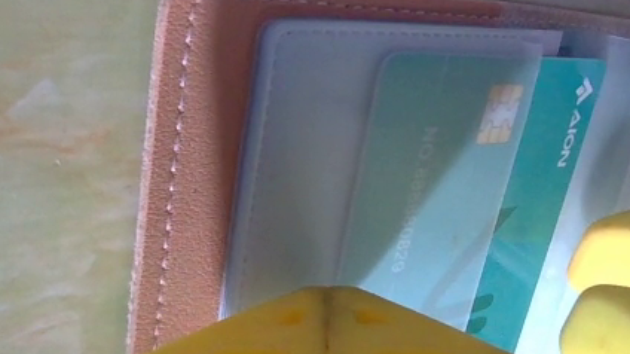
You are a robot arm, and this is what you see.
| the teal credit card at column 537, row 188 side-to-side offset from the jaws | 4.3 centimeters to the right |
| the teal credit card at column 537, row 188 forward separation from the jaw tips along the approach axis | 2.8 centimeters |
